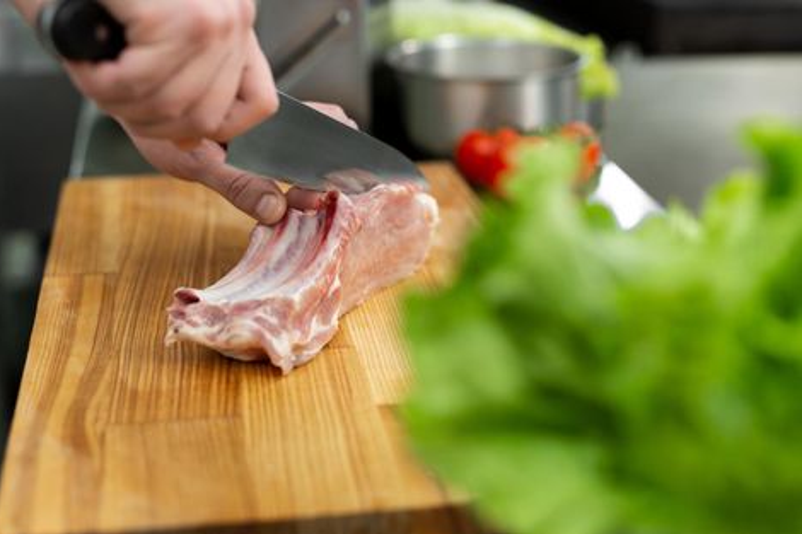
the cherry tomato located at (476,156) width, estimated: 0.03 metres
lens-to-stainless steel pot located at (482,87) distance: 1.49 metres
sensor-to-wooden cutting board located at (202,408) distance: 1.09 metres
